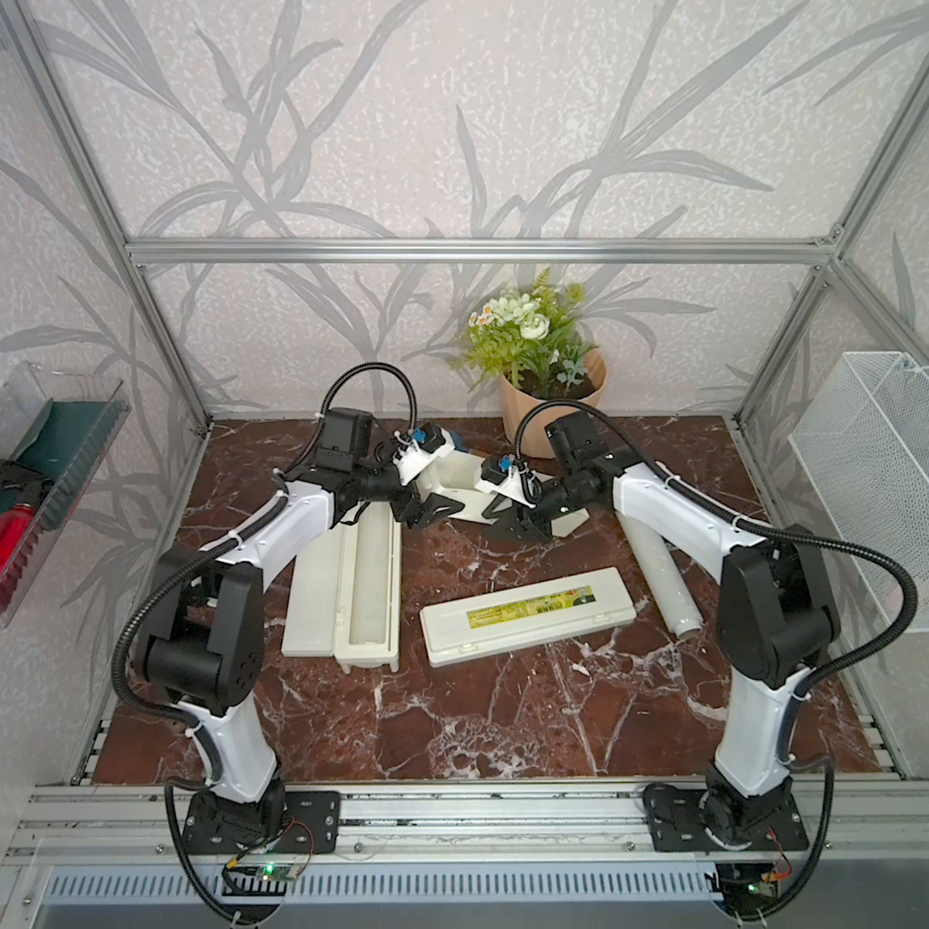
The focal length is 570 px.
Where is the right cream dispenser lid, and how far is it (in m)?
(552, 610), 0.914 m
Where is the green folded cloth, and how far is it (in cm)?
(89, 426), 71.4 cm
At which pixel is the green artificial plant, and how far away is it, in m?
(539, 335), 0.937 m
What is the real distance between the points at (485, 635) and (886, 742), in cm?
61.8
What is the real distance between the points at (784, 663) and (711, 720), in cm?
38.5
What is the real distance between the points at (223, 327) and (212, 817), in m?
0.81
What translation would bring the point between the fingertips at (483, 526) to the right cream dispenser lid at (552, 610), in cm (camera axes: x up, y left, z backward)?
-13.8, -11.3, -3.6
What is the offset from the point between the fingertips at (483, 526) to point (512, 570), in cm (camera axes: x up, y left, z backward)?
-9.0, -5.7, -11.8
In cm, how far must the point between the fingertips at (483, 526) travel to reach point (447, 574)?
16.0
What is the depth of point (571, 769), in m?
0.80
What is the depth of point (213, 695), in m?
0.49
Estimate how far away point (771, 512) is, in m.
1.10
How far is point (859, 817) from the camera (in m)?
0.77
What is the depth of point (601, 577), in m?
0.95
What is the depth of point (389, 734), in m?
0.83
